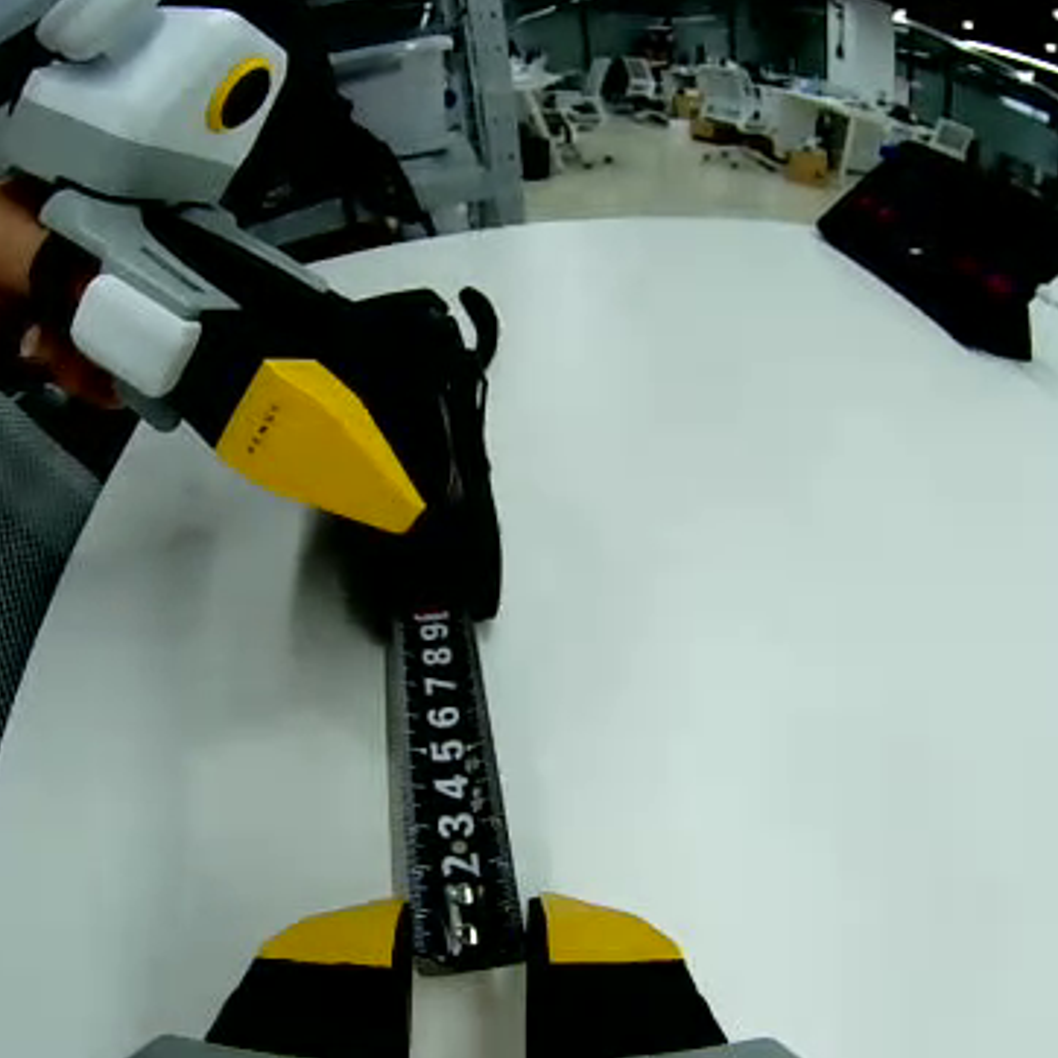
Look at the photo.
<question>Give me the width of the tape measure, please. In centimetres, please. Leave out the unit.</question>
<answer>2.3</answer>
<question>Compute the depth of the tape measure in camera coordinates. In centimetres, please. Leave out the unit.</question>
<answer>11.3</answer>
